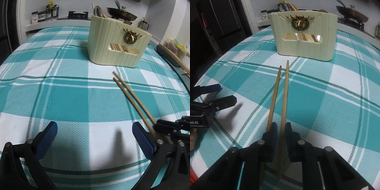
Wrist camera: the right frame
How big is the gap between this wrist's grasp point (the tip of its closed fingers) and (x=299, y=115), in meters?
0.03

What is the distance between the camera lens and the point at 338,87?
15.0cm

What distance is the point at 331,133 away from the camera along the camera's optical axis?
0.11m

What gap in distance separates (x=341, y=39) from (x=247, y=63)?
42.2 cm

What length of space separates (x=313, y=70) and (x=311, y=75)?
19mm

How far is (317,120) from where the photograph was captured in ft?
0.40

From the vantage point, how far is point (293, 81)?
0.564 ft

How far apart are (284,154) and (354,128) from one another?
11.4cm

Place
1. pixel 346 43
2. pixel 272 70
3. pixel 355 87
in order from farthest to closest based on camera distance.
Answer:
pixel 346 43
pixel 272 70
pixel 355 87

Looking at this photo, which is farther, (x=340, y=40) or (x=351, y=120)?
(x=340, y=40)

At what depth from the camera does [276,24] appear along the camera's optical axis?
160mm

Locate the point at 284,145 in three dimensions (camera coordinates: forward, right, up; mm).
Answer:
(107, 1, -67)

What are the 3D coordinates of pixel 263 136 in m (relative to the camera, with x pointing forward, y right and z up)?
(0.086, -0.022, -0.044)

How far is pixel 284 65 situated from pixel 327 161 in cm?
19.9

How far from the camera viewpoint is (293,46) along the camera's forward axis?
0.653ft

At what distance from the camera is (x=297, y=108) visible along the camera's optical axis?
13.8cm

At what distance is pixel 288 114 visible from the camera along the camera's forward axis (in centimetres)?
13.4

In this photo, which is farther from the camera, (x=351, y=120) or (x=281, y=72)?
(x=281, y=72)

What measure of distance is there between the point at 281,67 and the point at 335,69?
0.13 m

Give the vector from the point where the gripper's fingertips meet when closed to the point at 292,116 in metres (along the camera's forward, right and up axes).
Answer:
(0.005, 0.016, 0.013)

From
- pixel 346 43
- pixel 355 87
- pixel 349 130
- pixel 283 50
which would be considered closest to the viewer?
pixel 349 130

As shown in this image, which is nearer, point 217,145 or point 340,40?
point 217,145

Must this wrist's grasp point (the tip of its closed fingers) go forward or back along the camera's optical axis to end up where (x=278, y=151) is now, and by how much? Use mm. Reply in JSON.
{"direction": "back", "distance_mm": 24}

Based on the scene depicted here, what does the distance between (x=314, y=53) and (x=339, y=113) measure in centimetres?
14.8

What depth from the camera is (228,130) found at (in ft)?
0.42

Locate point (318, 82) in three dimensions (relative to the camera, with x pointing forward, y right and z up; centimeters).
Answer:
(16.3, 6.5, 2.4)

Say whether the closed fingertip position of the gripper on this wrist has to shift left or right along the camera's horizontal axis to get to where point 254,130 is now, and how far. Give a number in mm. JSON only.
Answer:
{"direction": "left", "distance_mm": 41}
